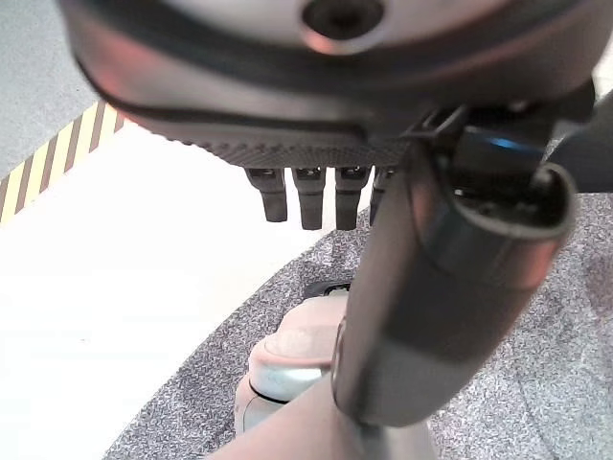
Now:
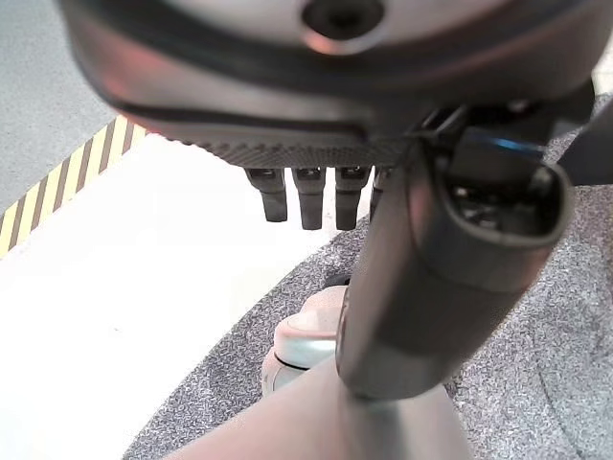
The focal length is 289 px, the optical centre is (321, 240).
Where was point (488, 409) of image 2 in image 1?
[468, 418]
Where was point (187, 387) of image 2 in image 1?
[159, 400]
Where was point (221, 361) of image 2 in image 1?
[196, 373]
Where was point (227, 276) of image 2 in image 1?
[202, 283]
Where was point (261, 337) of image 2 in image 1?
[239, 348]
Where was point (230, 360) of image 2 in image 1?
[205, 372]
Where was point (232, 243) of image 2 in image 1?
[207, 249]
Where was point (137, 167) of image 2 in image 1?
[105, 166]
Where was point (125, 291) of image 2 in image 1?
[93, 300]
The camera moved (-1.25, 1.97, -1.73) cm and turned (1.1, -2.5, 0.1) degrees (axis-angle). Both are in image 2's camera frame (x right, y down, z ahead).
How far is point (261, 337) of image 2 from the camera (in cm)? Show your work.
Same point in image 1: (239, 348)
Lens distortion: small
Corrected for the turn = (239, 348) rotated by (-1.1, 2.5, -0.1) degrees = (252, 353)
Disparity in y = 353 − 337 = 16 px
Pixels from centre = 353 − 240 = 113 px
Depth = (focal length × move down − pixels from centre × move ahead) ÷ disparity = (289 × 1.97 − 113 × (-1.73)) ÷ 16 = (569.33 − (-195.49)) ÷ 16 = 764.82 ÷ 16 = 47.8 cm
